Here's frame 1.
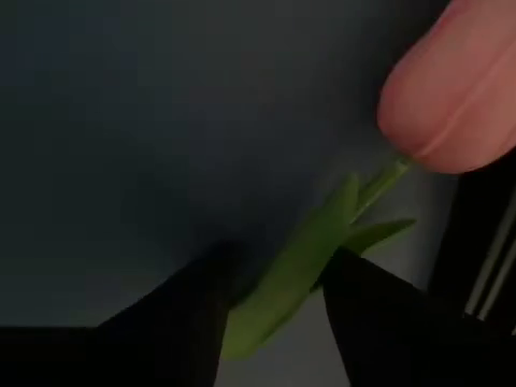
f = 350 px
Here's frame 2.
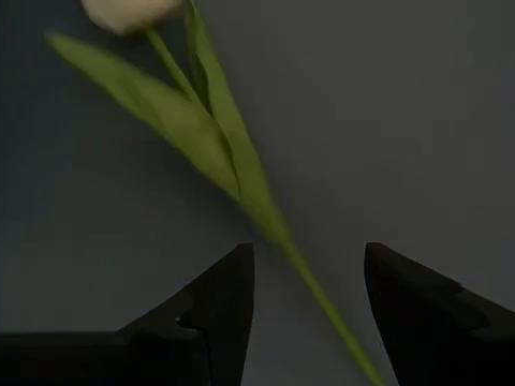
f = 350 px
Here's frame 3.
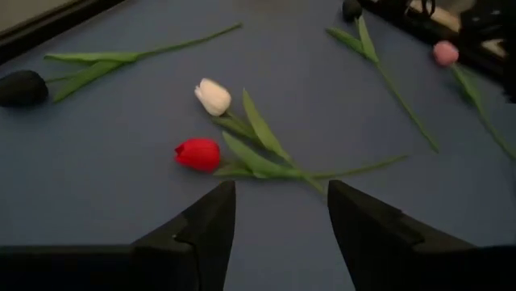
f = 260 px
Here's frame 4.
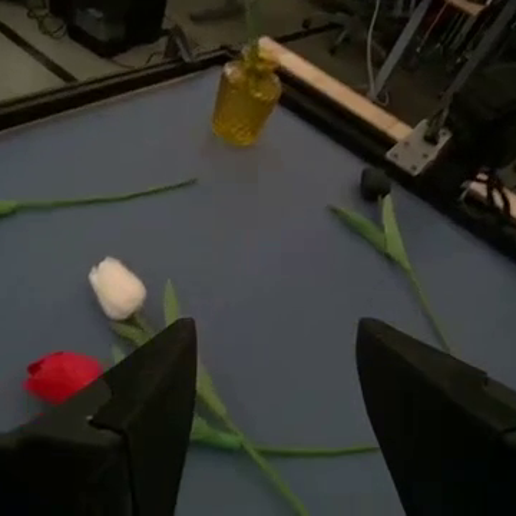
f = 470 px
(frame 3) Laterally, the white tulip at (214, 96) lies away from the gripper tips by 0.065 m to the left.
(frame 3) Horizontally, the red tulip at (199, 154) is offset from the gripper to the left.
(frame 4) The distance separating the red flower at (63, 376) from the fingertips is 0.206 m.
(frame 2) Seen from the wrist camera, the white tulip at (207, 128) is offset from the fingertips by 0.035 m to the left.
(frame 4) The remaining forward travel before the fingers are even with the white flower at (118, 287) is 0.213 m.
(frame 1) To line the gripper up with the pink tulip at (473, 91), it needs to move 0.036 m to the right.
